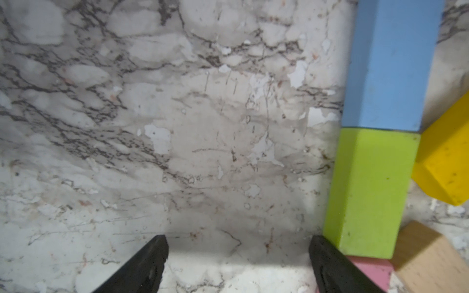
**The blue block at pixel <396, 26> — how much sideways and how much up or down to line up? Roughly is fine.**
7 cm to the right and 10 cm up

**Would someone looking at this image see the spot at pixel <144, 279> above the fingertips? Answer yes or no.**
No

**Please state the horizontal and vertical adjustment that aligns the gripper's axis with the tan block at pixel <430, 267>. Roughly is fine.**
11 cm to the right and 1 cm down

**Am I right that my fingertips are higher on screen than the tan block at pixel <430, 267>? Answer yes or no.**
Yes

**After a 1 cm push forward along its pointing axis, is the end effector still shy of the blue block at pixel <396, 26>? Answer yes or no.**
Yes

